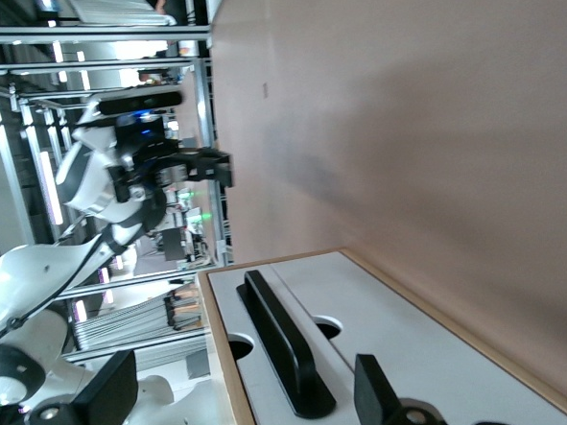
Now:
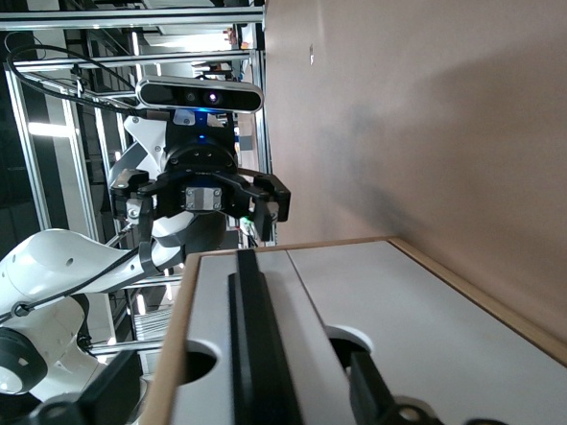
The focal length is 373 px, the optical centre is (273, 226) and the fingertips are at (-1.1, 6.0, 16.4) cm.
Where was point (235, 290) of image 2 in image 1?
[249, 298]
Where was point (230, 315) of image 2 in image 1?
[250, 315]
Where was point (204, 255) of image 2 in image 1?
[210, 272]
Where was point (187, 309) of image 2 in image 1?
[218, 313]
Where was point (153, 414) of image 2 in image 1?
[231, 373]
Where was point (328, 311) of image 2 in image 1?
[311, 306]
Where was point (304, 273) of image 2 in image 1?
[288, 281]
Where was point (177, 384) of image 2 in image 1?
[235, 359]
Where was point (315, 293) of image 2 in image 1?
[299, 295]
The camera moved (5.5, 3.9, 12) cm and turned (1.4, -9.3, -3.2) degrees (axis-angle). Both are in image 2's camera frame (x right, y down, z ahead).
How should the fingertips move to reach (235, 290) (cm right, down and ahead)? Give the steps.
Same point in image 1: (249, 298)
Lens distortion: small
Corrected for the turn = (249, 298) rotated by (-1.4, 9.3, 3.2) degrees = (305, 308)
Parallax in x = 305 - 235 = 70 px
Pixels from centre = 305 - 273 = 32 px
Depth = (focal length · move right - pixels from centre · move ahead) / parallax = (373 · 5.5 - 32 · 12) / 70 = (2051.5 - 384) / 70 = 1667.5 / 70 = 23.8 cm
Right of the camera = (x - centre x) · depth / focal length = (235 - 273) · 23.8 / 373 = -2.4 cm
Down from the camera = (y - centre y) · depth / focal length = (290 - 226) · 23.8 / 373 = 4.1 cm
From the fingertips = (right, down, depth) - fingertips = (-2.4, 4.1, 23.8) - (-1.1, 6.0, 16.4) = (-1.3, -1.9, 7.4) cm
Would closing now pinch that exact spot? no
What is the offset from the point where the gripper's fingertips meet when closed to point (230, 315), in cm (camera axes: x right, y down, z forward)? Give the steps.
Same point in image 1: (250, 315)
Lens distortion: small
Corrected for the turn = (250, 315) rotated by (-1.4, 9.3, 3.2) degrees = (305, 325)
Parallax in x = 305 - 230 = 75 px
Pixels from centre = 305 - 273 = 32 px
Depth = (focal length · move right - pixels from centre · move ahead) / parallax = (373 · 5.5 - 32 · 12) / 75 = (2051.5 - 384) / 75 = 1667.5 / 75 = 22.2 cm
Right of the camera = (x - centre x) · depth / focal length = (230 - 273) · 22.2 / 373 = -2.6 cm
Down from the camera = (y - centre y) · depth / focal length = (315 - 226) · 22.2 / 373 = 5.3 cm
From the fingertips = (right, down, depth) - fingertips = (-2.6, 5.3, 22.2) - (-1.1, 6.0, 16.4) = (-1.5, -0.7, 5.8) cm
Would closing now pinch that exact spot? no
